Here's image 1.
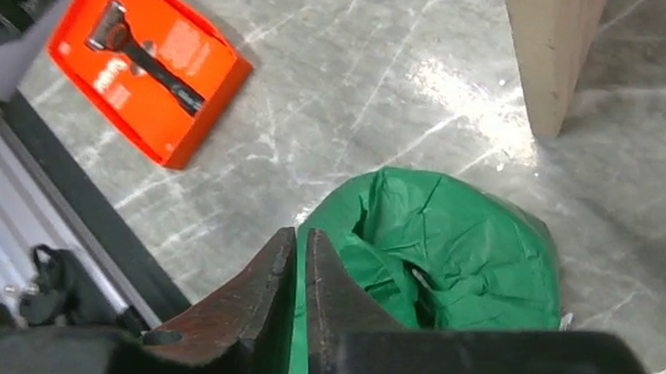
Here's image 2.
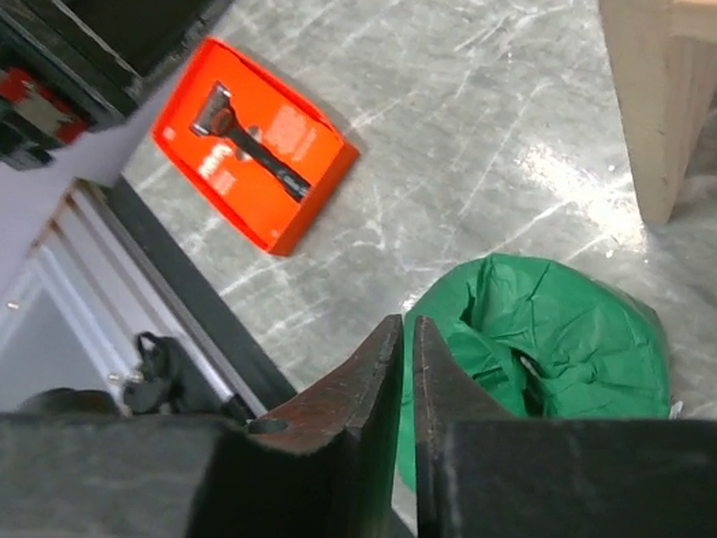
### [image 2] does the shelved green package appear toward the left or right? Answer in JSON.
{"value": "right"}

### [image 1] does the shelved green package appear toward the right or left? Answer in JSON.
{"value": "right"}

